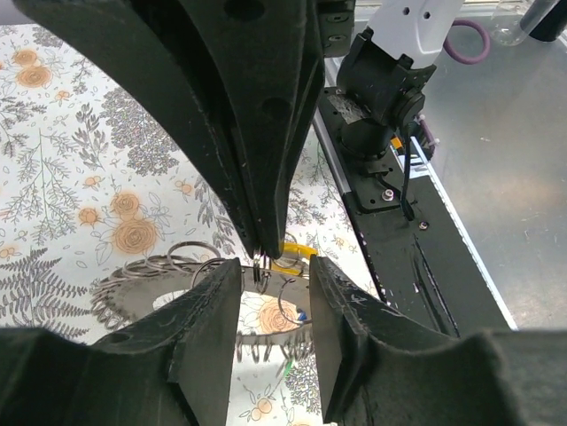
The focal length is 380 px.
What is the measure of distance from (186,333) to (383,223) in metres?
0.391

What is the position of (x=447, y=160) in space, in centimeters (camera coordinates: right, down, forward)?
(21.6, -6.9, 50.3)

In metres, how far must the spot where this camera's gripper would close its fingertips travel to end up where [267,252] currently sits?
0.006

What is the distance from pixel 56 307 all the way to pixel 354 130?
0.363 m

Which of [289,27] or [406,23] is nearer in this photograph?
[289,27]

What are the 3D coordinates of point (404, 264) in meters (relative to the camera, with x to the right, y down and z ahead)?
(0.132, 0.057, 0.416)

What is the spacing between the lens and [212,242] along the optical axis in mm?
403

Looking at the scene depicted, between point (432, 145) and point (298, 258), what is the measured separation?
405 mm

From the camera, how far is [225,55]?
0.079 m

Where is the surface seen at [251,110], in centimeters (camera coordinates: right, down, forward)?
(-0.8, -2.6, 9.6)

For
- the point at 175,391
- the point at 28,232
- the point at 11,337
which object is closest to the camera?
the point at 11,337

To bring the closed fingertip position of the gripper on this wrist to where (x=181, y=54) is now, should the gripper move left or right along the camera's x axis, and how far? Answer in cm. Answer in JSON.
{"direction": "left", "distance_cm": 1.8}

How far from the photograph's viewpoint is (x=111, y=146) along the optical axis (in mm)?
449

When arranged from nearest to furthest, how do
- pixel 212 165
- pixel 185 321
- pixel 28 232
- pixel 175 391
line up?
pixel 175 391
pixel 185 321
pixel 212 165
pixel 28 232

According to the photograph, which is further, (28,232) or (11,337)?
(28,232)

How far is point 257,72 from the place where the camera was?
84mm

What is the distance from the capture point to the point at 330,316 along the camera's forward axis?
0.292 ft

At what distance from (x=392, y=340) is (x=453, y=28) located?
0.737m

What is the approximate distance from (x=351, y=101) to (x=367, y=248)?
0.159 m

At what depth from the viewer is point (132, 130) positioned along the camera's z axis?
1.528 feet

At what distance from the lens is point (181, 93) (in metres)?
0.092

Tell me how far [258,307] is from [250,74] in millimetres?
315

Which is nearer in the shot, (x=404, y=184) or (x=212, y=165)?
(x=212, y=165)

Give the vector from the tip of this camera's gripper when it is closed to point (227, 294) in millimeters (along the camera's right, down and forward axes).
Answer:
(-12, 3, -38)

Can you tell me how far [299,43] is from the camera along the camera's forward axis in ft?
0.249

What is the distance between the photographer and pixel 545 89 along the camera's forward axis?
1.995 ft

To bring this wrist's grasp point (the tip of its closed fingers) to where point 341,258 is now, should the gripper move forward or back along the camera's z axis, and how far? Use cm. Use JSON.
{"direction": "forward", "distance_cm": 26.4}
